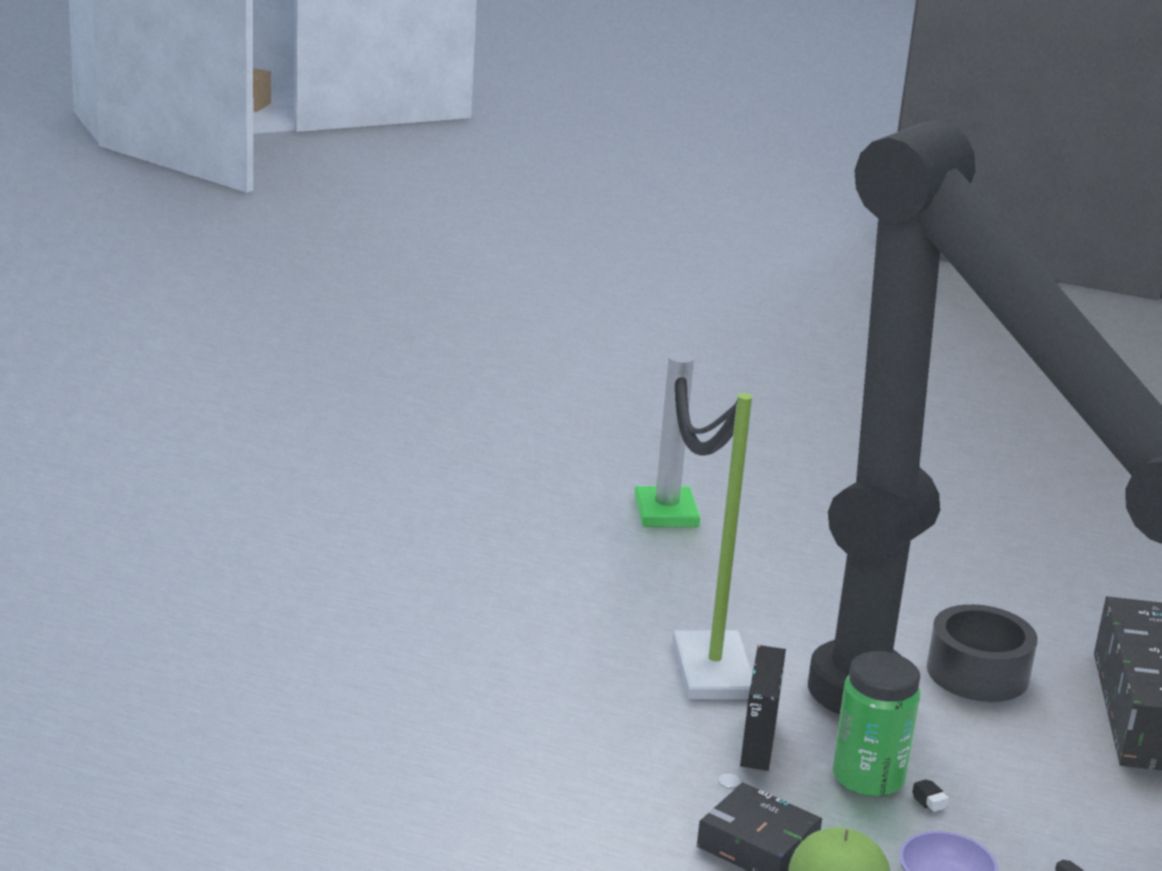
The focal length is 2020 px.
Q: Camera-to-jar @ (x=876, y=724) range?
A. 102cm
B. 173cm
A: B
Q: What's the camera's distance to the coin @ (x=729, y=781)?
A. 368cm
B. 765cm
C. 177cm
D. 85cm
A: C
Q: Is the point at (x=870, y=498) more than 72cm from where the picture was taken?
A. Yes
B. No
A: A
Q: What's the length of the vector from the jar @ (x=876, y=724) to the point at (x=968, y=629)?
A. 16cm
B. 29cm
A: B
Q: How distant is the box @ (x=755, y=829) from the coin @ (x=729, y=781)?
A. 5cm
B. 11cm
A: B
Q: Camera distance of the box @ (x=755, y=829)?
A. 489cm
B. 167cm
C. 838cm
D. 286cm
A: B
